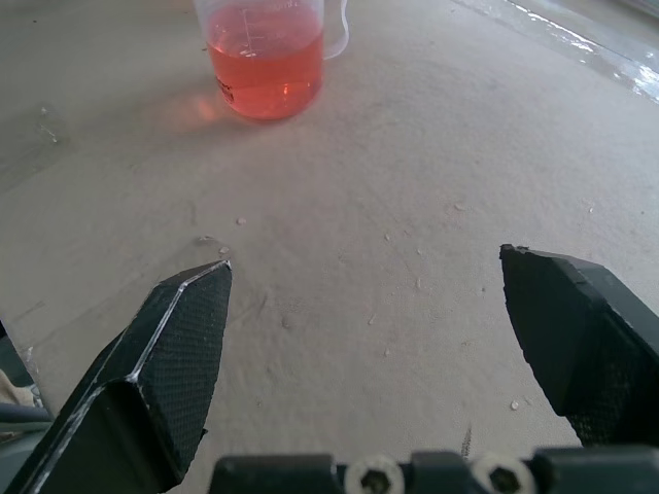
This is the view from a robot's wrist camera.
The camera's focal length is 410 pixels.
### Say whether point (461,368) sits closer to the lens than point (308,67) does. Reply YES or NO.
YES

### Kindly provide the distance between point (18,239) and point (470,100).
0.288 metres

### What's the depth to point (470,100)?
0.271 metres

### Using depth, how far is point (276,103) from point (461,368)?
0.184 metres

